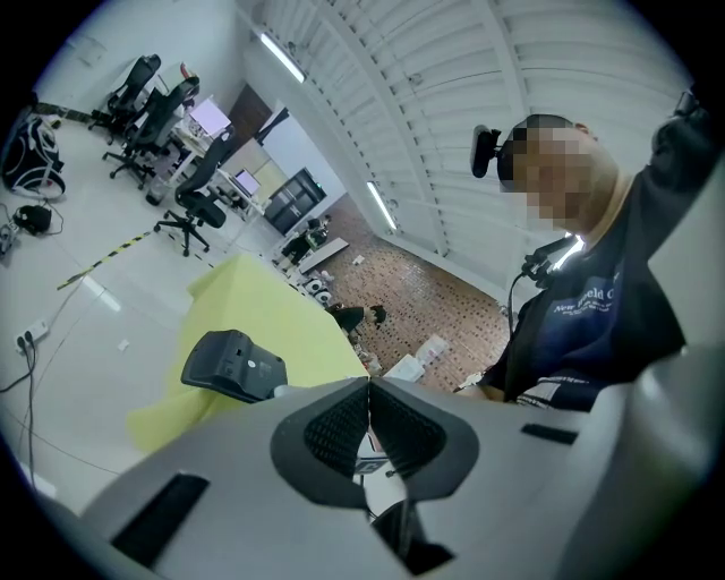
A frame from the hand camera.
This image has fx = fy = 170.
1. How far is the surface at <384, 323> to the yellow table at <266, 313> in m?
2.95 m
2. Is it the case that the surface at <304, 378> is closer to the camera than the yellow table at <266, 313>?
yes
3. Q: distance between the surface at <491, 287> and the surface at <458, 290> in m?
0.58 m
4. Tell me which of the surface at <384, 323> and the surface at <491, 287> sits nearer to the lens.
the surface at <491, 287>
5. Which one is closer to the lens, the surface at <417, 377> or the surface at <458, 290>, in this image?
the surface at <417, 377>
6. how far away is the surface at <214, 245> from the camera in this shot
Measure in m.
1.82 m
